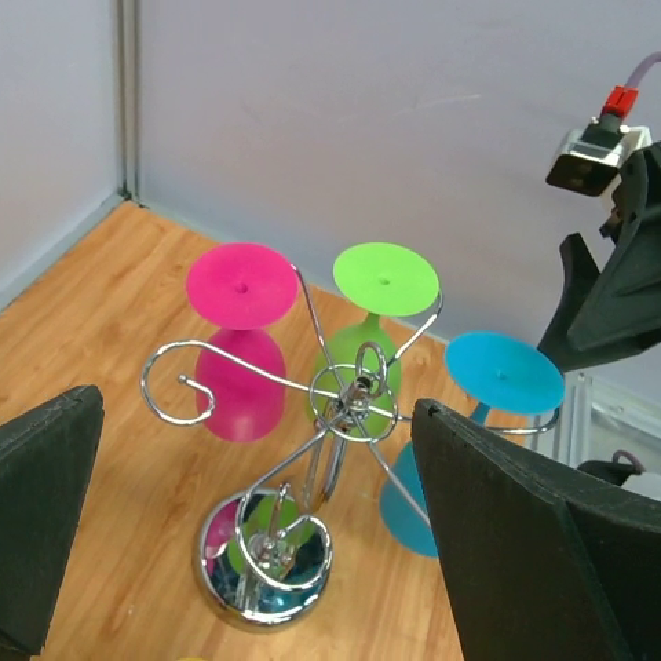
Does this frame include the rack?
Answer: Yes.
